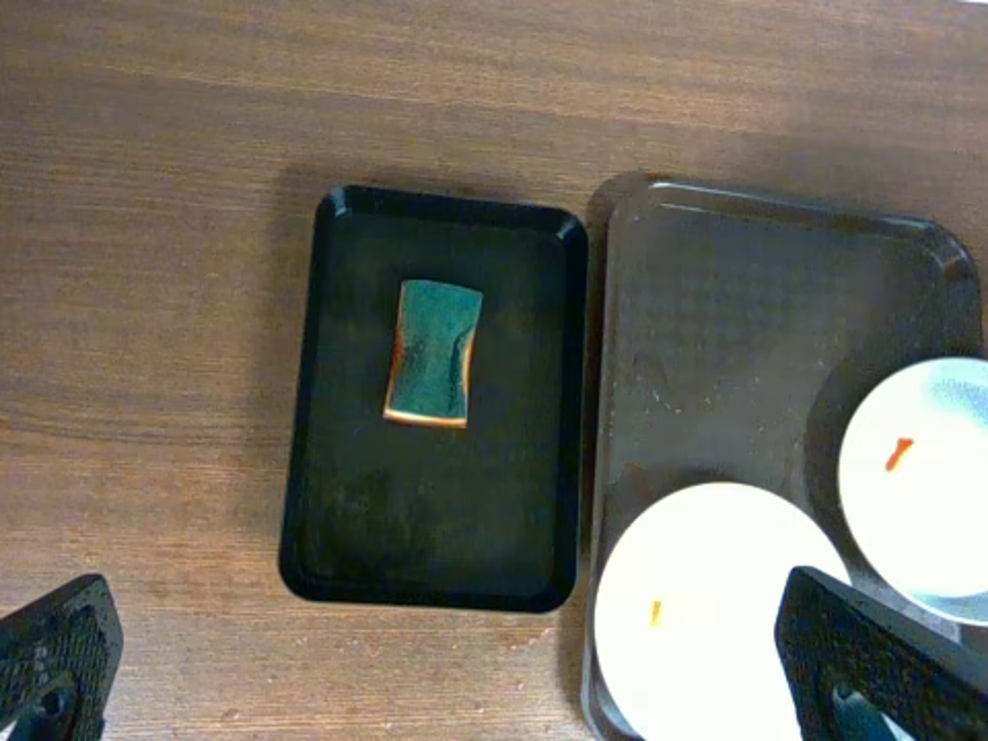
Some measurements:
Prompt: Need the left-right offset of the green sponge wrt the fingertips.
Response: 1.1 cm left

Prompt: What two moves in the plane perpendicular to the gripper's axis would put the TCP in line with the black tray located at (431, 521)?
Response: 1.6 cm left, 22.2 cm down

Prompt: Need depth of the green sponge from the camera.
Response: 45.4 cm

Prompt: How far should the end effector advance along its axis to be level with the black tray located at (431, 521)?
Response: 29.6 cm

